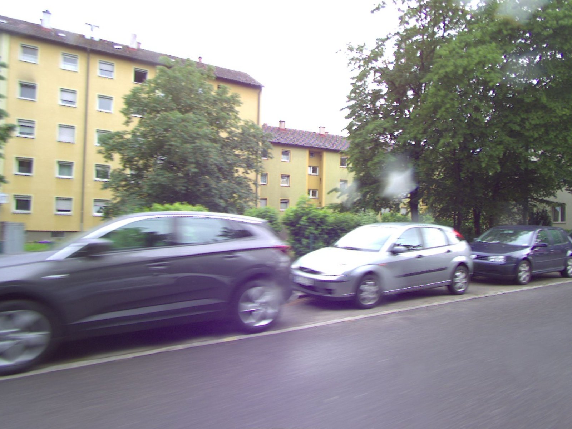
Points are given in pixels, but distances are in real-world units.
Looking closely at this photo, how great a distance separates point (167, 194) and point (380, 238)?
1362cm

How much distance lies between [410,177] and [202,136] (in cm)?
1147

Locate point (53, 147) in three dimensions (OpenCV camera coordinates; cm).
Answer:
(-1803, -500, 2699)

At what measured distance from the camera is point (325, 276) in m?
5.99

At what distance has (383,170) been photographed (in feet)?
66.1

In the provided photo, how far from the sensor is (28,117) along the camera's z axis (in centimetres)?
2637

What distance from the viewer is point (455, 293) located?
7.24 meters

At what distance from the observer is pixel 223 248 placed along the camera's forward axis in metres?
4.54

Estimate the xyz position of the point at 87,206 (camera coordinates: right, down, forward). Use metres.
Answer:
(-15.92, -0.63, 28.00)

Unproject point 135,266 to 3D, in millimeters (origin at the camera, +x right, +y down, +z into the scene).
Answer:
(-1696, 555, 3921)

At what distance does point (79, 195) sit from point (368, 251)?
28072 millimetres

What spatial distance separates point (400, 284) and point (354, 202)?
13601 millimetres

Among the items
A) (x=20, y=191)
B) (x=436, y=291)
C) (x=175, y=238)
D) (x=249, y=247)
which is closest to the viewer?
(x=175, y=238)

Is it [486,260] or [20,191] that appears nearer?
[486,260]

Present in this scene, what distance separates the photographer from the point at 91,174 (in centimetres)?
2815

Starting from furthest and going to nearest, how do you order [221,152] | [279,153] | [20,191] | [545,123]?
[279,153] → [20,191] → [221,152] → [545,123]

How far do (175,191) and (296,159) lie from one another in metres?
23.8

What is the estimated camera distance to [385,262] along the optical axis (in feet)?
21.0

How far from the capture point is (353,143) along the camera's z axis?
788 inches

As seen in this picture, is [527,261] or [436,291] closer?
[436,291]

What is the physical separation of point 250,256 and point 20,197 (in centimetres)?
3213

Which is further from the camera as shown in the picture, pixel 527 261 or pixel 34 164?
pixel 34 164

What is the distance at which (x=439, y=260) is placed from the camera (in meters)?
7.16
